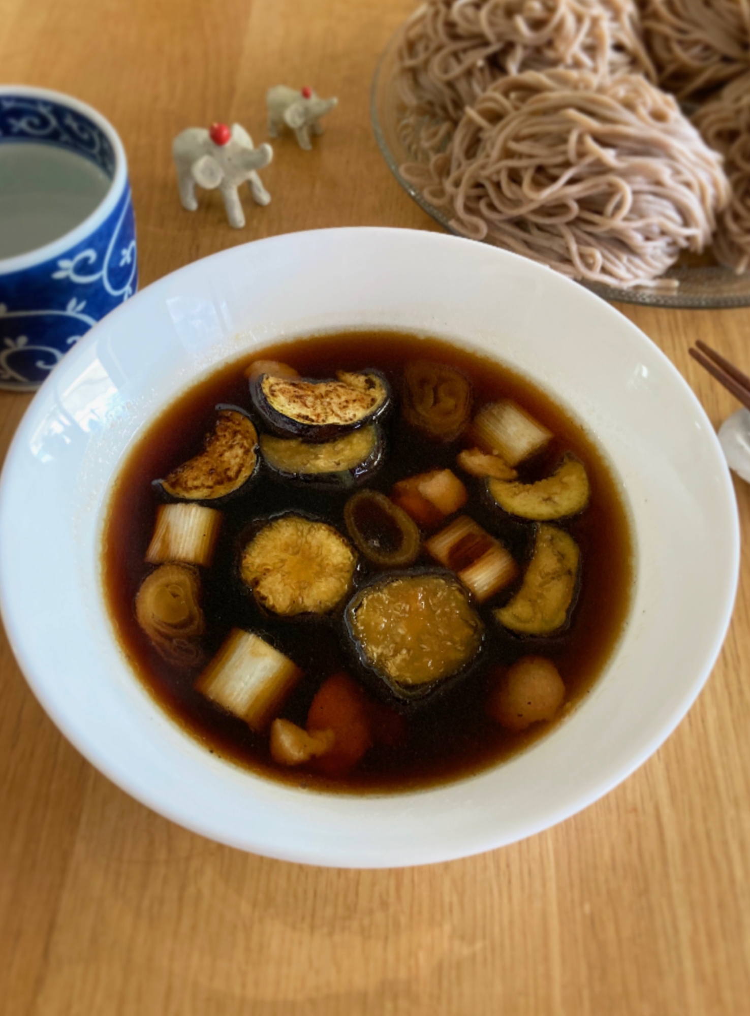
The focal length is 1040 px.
- How far should the jaws open to grab the round eggplant round at <413, 634>? Tell me briefly.
- About 42 mm across.
- In the real world, how long is the grilled eggplant slice at <320, 403>? Tell me briefly.
- Maybe 45 mm.
- How far should the jaws open to grab the ceramic elephant figurine at <220, 166>? Tell me briefly.
- Just about 37 mm.
